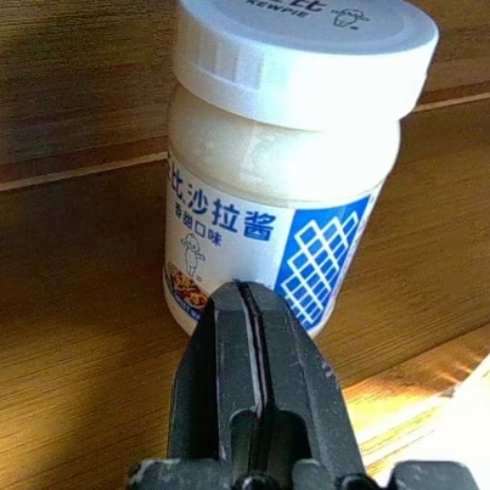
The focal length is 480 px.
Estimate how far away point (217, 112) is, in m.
0.099
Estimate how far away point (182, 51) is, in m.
0.098
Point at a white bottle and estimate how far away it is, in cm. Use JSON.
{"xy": [300, 75], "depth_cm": 8.6}
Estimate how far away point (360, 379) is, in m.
0.148
